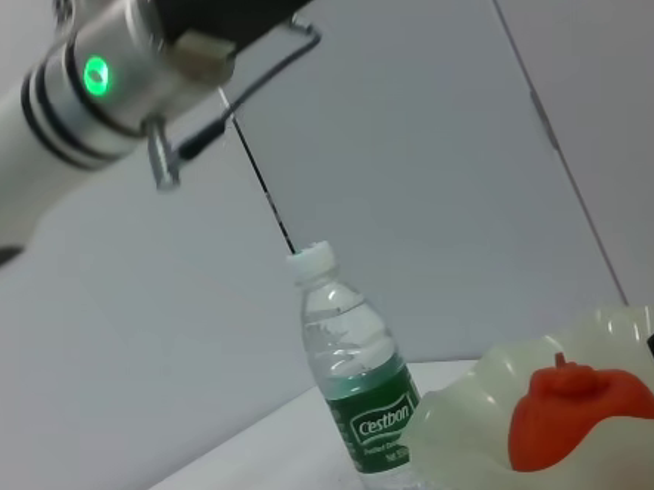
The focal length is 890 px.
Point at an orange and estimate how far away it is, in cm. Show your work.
Location: (575, 409)
Edge pixels: (510, 428), (636, 376)
Size in the image = √((636 - 510)² + (428 - 376)²) = 136 px
True size ≈ 7.4 cm
Depth = focal length × true size / size in the image = 890 × 7.4 / 136 = 48.4 cm
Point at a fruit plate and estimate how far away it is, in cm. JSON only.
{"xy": [489, 437], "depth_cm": 56.4}
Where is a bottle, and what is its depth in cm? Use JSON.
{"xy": [365, 388], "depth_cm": 57.1}
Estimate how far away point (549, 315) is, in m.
0.745
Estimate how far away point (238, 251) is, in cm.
98.6
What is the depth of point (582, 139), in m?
0.652
